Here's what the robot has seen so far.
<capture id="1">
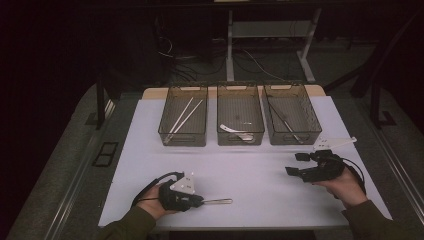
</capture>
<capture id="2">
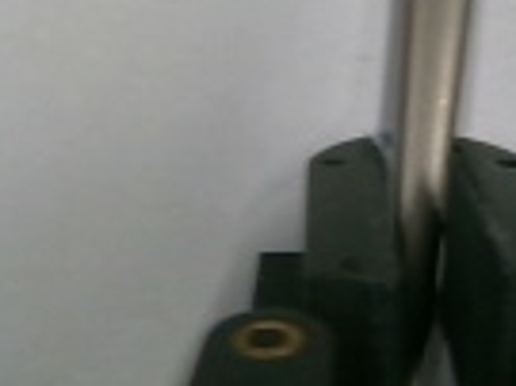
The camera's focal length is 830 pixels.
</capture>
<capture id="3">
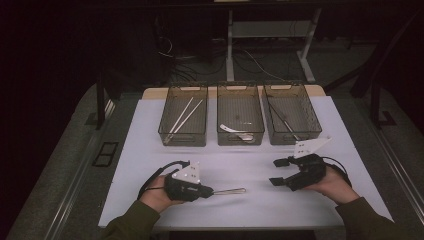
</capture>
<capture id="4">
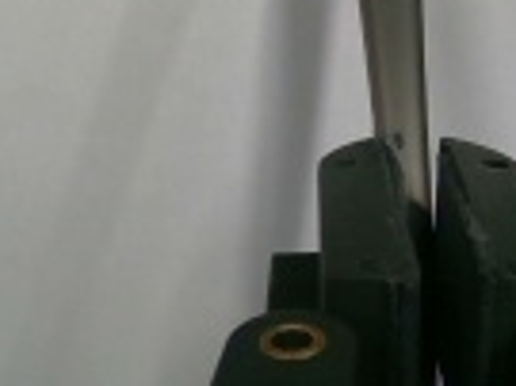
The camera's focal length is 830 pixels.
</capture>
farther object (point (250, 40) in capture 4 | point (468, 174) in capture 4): point (250, 40) in capture 4
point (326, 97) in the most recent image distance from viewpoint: 18cm
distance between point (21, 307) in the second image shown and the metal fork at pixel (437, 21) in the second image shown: 7cm
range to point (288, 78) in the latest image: 18cm
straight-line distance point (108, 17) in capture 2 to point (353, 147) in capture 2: 5cm
